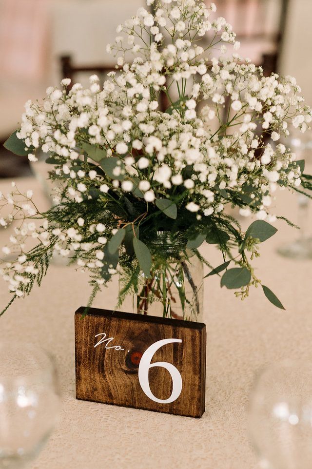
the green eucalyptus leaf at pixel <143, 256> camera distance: 83.4 centimetres
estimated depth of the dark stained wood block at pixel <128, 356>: 90.1 centimetres
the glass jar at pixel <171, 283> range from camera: 92.5 centimetres
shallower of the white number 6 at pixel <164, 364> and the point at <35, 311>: The white number 6 at pixel <164, 364>
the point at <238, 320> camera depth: 111.6 centimetres
